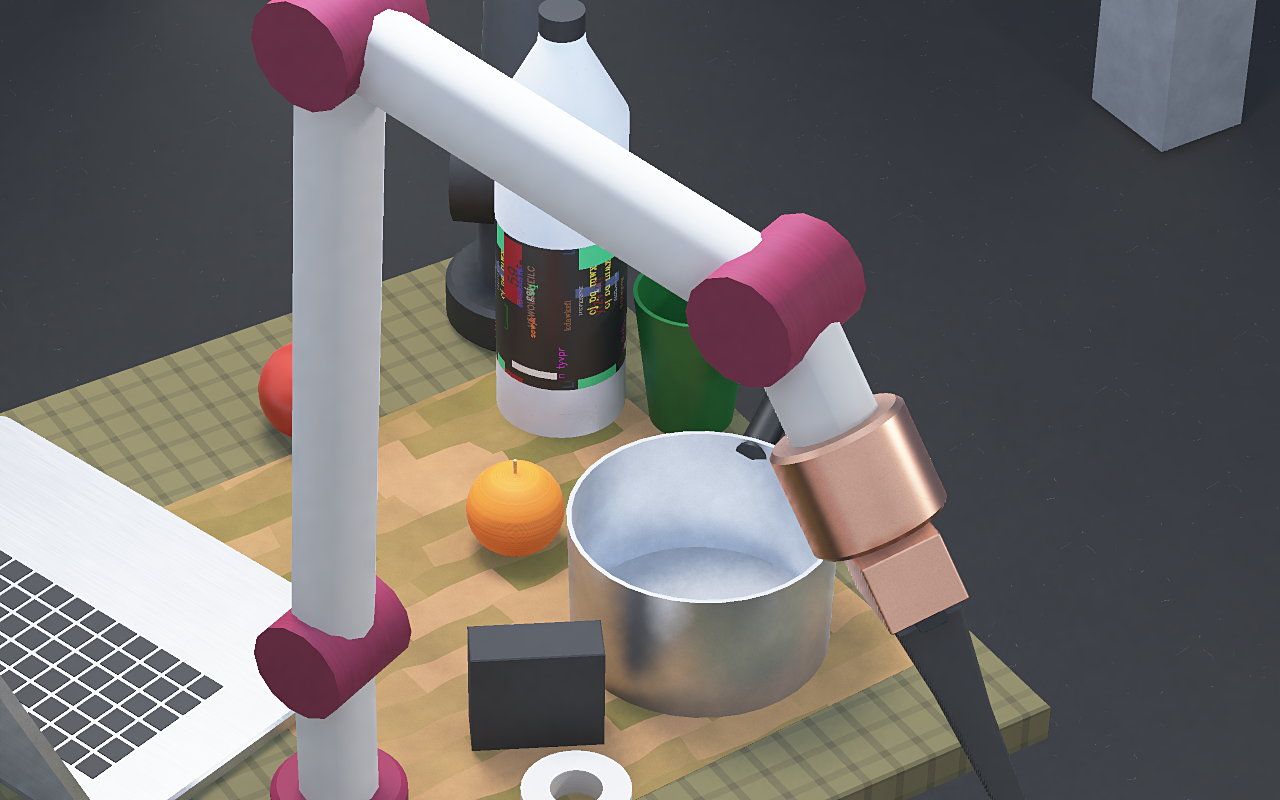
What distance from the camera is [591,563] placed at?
2459mm

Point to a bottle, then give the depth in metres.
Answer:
(559, 267), 2.628 metres

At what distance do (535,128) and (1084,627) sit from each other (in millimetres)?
1946

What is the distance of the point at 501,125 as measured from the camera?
79.00 inches

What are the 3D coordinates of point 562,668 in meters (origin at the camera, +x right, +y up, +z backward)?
(-0.047, -0.162, -2.428)

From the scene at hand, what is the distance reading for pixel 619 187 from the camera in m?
1.991

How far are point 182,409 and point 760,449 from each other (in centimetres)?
42.6

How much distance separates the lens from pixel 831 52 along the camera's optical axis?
466.9 centimetres

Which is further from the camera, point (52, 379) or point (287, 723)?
point (52, 379)

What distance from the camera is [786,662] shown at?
248.6cm

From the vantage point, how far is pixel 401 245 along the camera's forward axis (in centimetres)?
434.8

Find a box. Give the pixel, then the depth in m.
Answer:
(536, 685), 2.435 m

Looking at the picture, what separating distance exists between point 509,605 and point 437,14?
2.233 metres

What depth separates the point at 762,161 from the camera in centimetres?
448.7

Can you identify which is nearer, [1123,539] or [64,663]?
[64,663]

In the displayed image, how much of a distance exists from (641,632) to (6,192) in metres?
2.112

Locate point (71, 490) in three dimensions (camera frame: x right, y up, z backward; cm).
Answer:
(-37.3, -5.9, -264.2)

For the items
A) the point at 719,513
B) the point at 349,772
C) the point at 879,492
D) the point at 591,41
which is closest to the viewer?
the point at 879,492

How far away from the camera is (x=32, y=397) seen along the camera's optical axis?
412.3 cm
